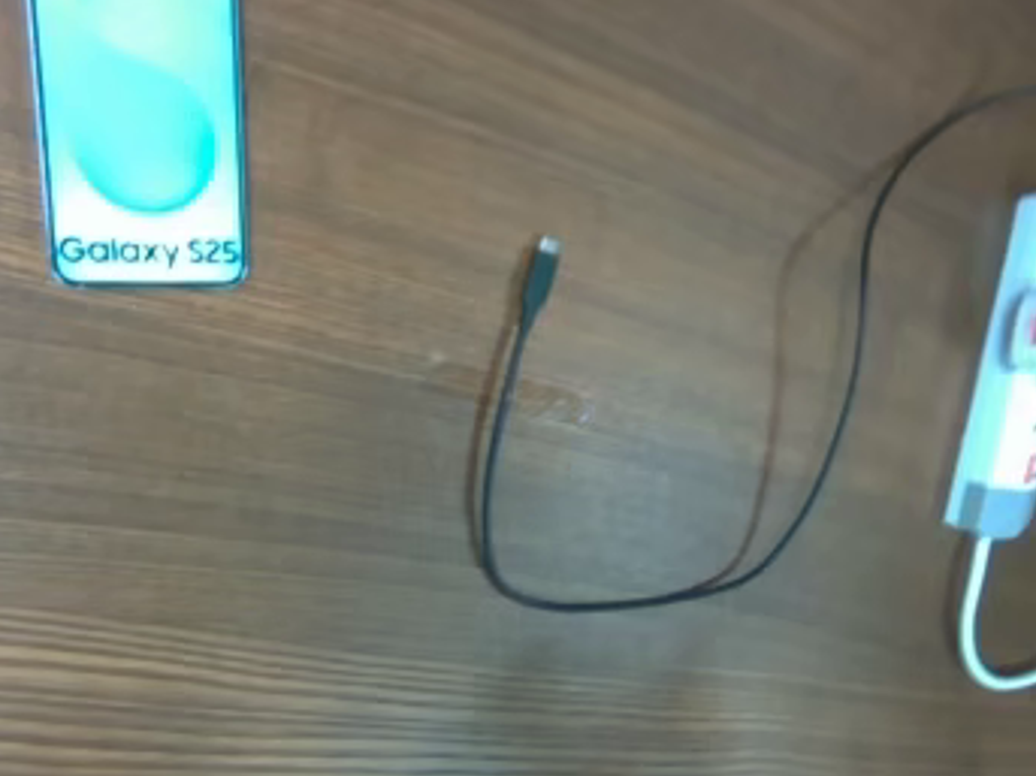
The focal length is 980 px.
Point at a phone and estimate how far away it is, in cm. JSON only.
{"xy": [134, 46], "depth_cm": 34.2}
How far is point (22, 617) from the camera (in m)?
0.373
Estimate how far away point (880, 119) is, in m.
0.515
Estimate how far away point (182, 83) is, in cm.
35.2
